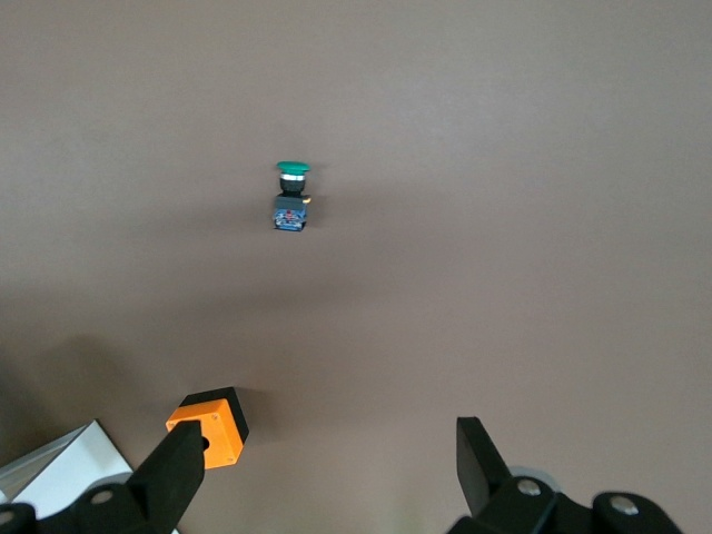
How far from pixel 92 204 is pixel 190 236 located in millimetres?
128

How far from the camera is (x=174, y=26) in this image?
480 mm

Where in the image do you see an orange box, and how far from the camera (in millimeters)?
(209,428), 539 millimeters

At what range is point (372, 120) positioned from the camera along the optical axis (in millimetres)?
499

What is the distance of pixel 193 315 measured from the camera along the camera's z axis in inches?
22.38

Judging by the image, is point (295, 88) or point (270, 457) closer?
point (295, 88)

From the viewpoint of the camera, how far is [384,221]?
1.734 feet

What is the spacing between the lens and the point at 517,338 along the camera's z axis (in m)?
0.562

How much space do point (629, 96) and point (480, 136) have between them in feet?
0.559

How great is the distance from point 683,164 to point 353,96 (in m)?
0.394

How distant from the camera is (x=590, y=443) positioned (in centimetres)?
59.8

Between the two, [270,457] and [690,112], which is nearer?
[690,112]

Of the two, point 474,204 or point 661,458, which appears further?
point 661,458

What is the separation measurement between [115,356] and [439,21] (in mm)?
590

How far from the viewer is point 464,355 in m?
0.570

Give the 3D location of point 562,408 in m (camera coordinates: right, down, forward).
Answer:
(0.279, 0.192, 0.586)

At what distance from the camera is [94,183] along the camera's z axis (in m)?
0.528

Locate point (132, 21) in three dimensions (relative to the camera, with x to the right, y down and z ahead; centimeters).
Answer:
(-25.4, -27.8, 48.0)
